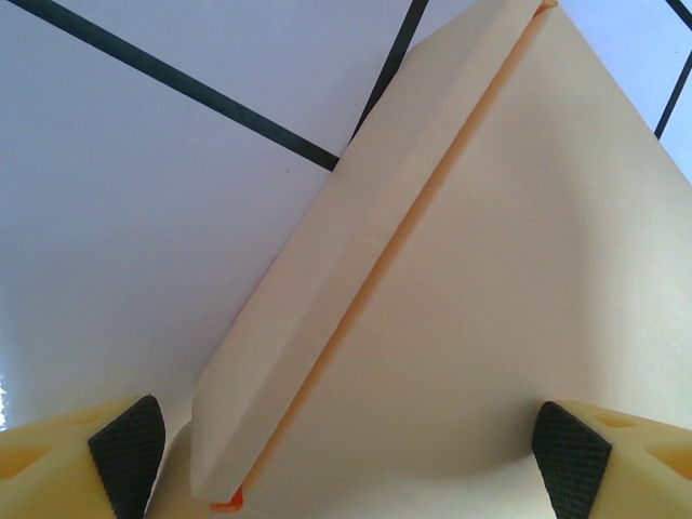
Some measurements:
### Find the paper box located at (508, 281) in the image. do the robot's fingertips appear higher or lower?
lower

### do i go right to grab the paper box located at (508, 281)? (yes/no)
yes

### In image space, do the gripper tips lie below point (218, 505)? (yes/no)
no

